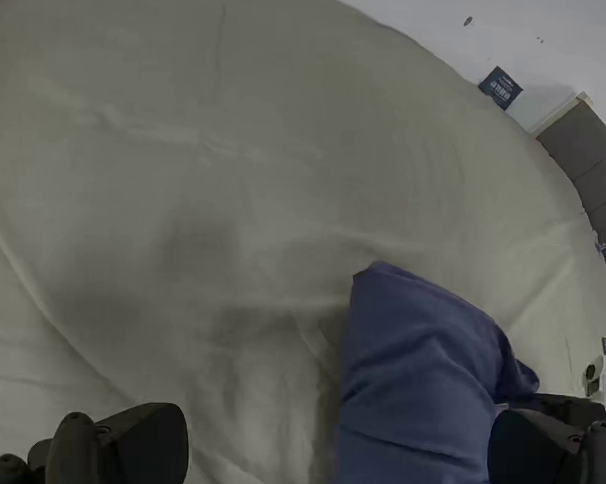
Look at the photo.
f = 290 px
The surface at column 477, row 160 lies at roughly seventeen inches from the camera.
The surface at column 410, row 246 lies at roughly ten inches from the camera.
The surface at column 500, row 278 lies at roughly twelve inches from the camera.
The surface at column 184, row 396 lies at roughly five inches from the camera.
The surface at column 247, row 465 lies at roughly five inches from the camera.
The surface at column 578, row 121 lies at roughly thirty inches from the camera.
